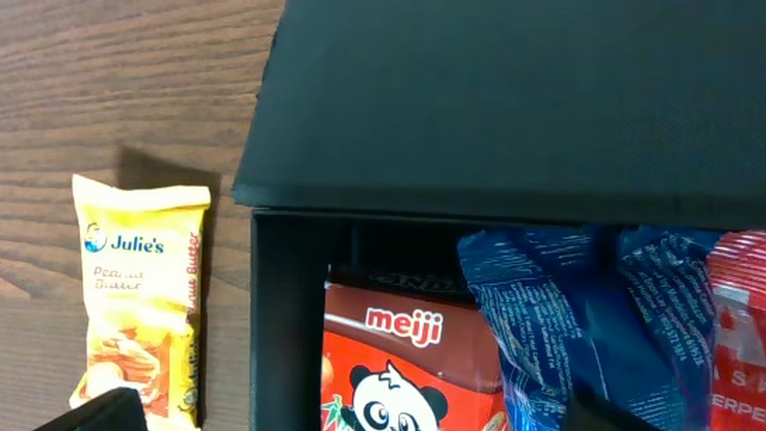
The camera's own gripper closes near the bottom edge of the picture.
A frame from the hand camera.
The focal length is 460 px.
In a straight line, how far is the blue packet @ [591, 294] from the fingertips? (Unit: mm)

58 mm.

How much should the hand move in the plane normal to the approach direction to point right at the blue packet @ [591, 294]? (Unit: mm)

52 mm right / 22 mm up.

